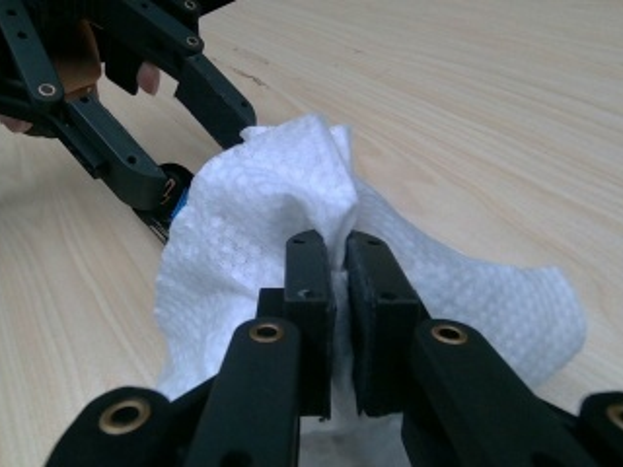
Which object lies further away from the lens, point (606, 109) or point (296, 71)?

point (296, 71)

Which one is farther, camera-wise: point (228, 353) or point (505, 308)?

point (505, 308)

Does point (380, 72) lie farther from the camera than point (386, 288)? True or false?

true

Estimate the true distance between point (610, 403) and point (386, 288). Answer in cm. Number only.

3.4

